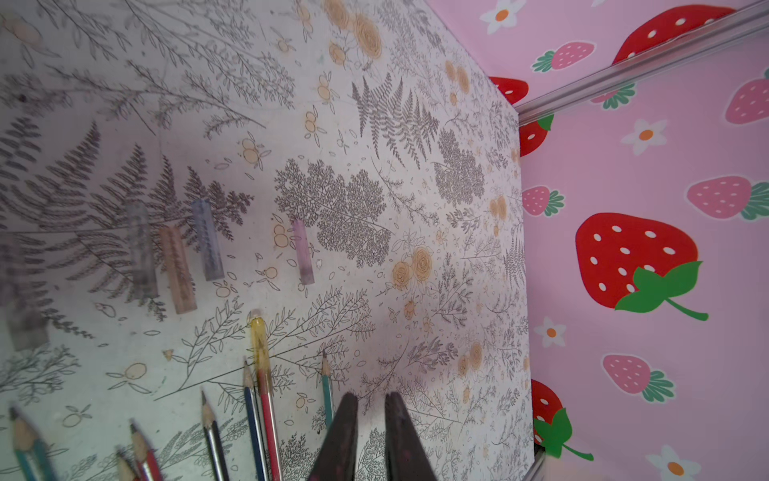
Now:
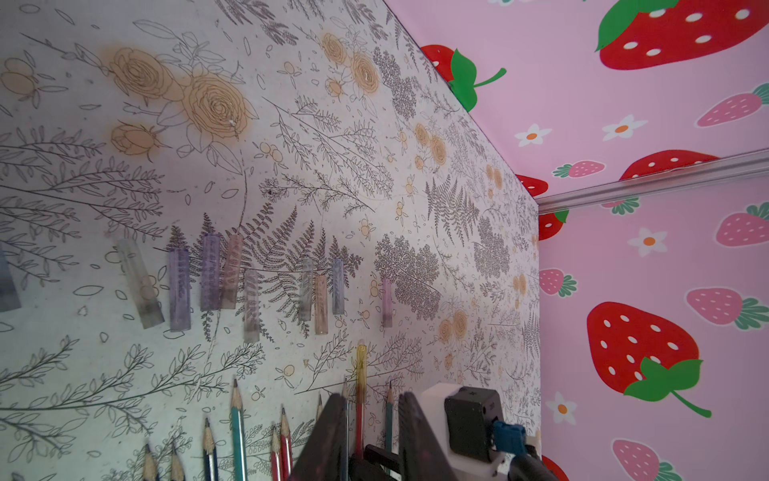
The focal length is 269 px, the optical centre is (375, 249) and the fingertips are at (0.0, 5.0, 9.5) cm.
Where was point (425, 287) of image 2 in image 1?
[366, 226]
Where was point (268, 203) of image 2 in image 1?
[25, 119]
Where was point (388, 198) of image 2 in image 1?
[287, 106]
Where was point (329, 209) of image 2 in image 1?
[172, 125]
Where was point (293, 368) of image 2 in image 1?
[144, 367]
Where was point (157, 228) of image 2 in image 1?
out of view
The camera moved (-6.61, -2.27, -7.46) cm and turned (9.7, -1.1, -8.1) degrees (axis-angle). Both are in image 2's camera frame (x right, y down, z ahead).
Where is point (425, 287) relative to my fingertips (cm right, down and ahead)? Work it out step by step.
Match in image 1: (366, 226)
Lens distortion: small
With the camera's turn undone = (366, 226) rotated by (-9.7, 1.1, 8.1) degrees = (371, 271)
Disparity in x = 371 − 425 = -54 px
Pixels from centre = 371 − 375 = -4 px
Depth = (focal length × move right − pixels from centre × move ahead) / disparity = (269 × (-6.61) − (-4) × (-7.46)) / (-54) = (-1778.09 − 29.84) / (-54) = -1807.93 / (-54) = 33.5 cm
Right of the camera ≈ 6.3 cm
Down from the camera ≈ 4.5 cm
Offset = (right, down, depth) − fingertips = (6.3, 4.5, 33.5) − (0.0, 5.0, 9.5) = (6.3, -0.5, 24.0) cm
Between the fingers? no
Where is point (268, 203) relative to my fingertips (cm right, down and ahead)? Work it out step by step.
Match in image 1: (25, 119)
Lens distortion: small
With the camera's turn undone = (25, 119) rotated by (-9.7, 1.1, 8.1) degrees = (80, 132)
Disparity in x = 80 − 268 = -188 px
Pixels from centre = 80 − 375 = -295 px
Depth = (focal length × move right − pixels from centre × move ahead) / disparity = (269 × (-6.61) − (-295) × (-7.46)) / (-188) = (-1778.09 − 2200.7) / (-188) = -3978.79 / (-188) = 21.2 cm
Right of the camera ≈ -8.4 cm
Down from the camera ≈ -3.4 cm
Offset = (right, down, depth) − fingertips = (-8.4, -3.4, 21.2) − (0.0, 5.0, 9.5) = (-8.4, -8.4, 11.7) cm
Between the fingers? no
